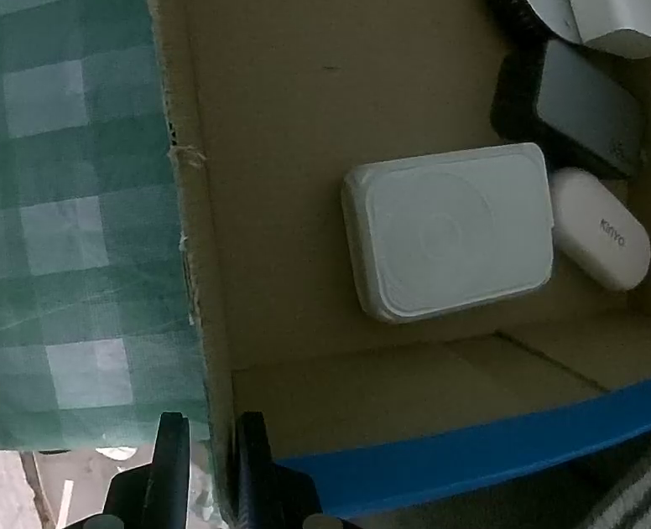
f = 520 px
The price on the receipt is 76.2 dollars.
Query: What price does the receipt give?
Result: The receipt gives a price of 76.2 dollars.
Query: Please tell me the depth of the white oval case at (x=601, y=228) as seen from the camera. Give it in inches. Return JSON.
Result: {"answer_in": 8.7}
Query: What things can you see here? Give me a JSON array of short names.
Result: ["cardboard box", "white rounded rectangular case", "small white rounded item with lettering", "dark grey and black block", "green checked cloth", "blue strip", "black gripper fingers"]
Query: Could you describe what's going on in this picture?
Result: The camera looks down into an open cardboard box holding several white and dark items, including a white rounded rectangular case. A green and white checked cloth lies to the left, and a blue strip runs along the near edge of the box. Two dark gripper fingers show at the bottom of the view.
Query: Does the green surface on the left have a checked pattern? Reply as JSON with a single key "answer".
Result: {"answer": "yes"}
